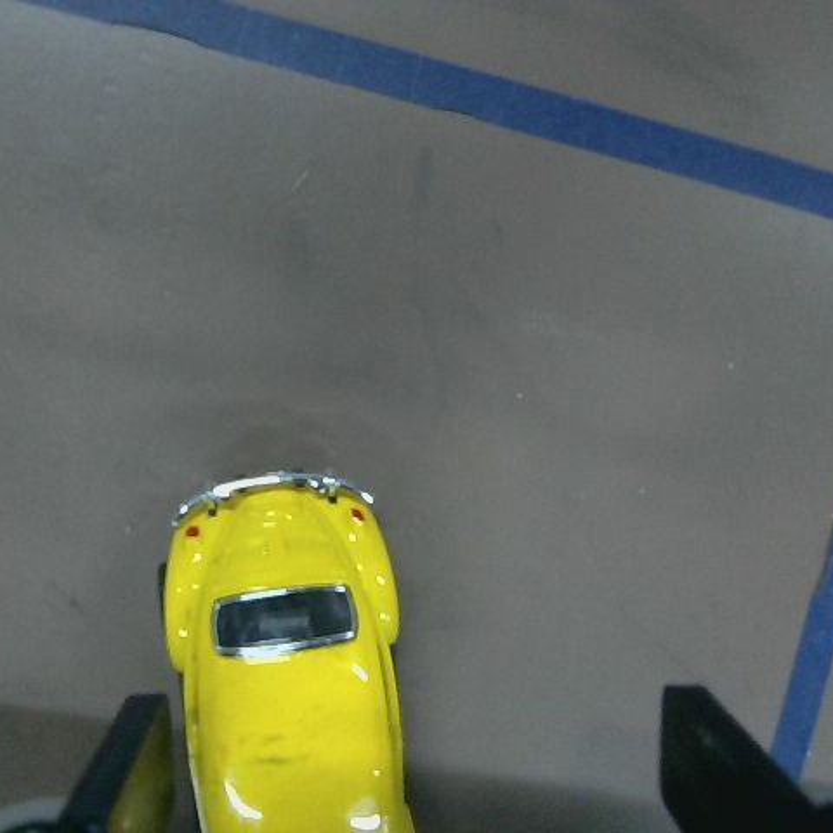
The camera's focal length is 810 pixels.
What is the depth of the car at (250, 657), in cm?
15.6
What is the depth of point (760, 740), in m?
0.20
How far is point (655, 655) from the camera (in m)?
0.19
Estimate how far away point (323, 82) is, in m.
0.17
